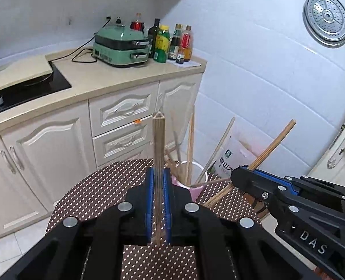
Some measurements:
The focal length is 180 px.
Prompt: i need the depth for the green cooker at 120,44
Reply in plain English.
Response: 75.2 centimeters, roughly.

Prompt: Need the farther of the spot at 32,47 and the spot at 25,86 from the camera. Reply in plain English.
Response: The spot at 32,47, I'd say.

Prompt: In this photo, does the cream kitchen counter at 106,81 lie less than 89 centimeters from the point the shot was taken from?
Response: yes

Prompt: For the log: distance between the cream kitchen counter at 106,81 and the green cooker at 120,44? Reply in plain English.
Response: Looks like 22.5 centimeters.

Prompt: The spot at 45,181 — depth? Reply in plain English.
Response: 69.5 centimeters.

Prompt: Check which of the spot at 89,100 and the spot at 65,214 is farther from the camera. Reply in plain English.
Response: The spot at 89,100 is the more distant one.

